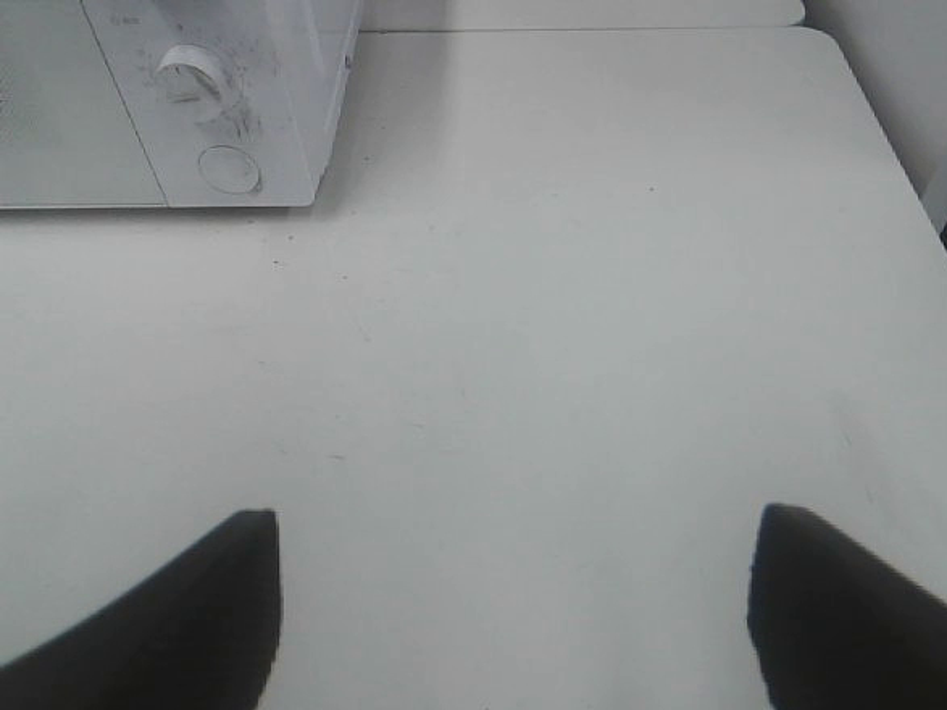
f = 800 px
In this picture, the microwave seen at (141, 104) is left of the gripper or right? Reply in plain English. The side of the gripper that the microwave is on is the left.
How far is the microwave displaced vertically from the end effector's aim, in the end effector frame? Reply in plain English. For the arm to point straight at the microwave, its up/down shift in the gripper's own frame is 4.1 centimetres up.
